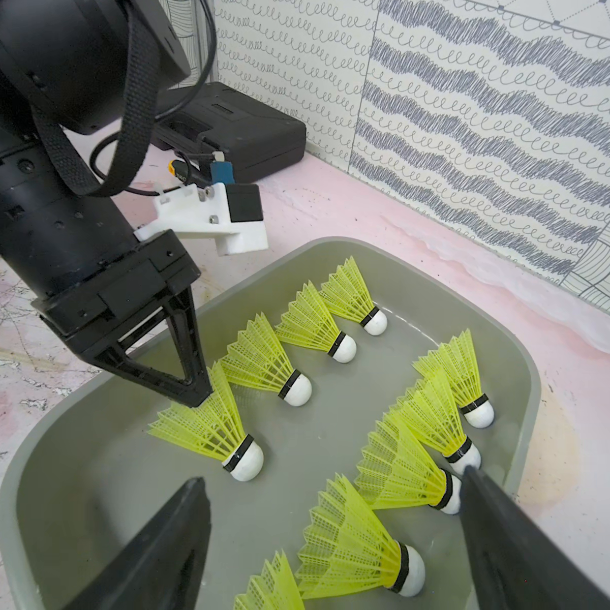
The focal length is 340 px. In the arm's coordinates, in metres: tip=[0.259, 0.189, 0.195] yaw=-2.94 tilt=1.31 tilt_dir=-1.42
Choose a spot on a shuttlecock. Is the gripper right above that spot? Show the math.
Shuttlecock: pixel (257, 365)
Spot straight below the gripper: (289, 594)
Error right in the image ≈ -0.040 m
Error up in the image ≈ 0.140 m
Image right, in the arm's axes = (cos(yaw), sin(yaw)) = (cos(-2.94), sin(-2.94)) = (-0.980, -0.200)
Image up, in the arm's axes = (-sin(yaw), cos(yaw)) = (0.200, -0.980)
Move = error right · image right + error up · image up = -0.040 · (-0.980, -0.200) + 0.140 · (0.200, -0.980) = (0.067, -0.129) m
Target = tip + move = (0.259, 0.189) + (0.067, -0.129) = (0.326, 0.060) m
Distance to move = √(0.067² + (-0.129)²) = 0.145 m
Lined up (within 0.02 m)? 0.145 ≥ 0.02, so no
